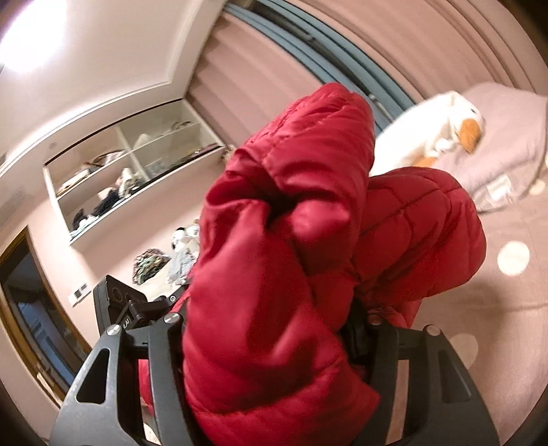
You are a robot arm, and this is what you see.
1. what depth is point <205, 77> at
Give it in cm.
161.7 centimeters
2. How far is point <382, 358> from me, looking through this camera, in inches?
2.1 inches
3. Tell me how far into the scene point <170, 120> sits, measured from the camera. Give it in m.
1.791 meters
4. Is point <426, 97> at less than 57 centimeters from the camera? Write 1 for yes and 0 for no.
0
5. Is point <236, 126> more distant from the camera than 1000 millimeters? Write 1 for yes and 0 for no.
1
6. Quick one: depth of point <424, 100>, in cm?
79.7 centimeters
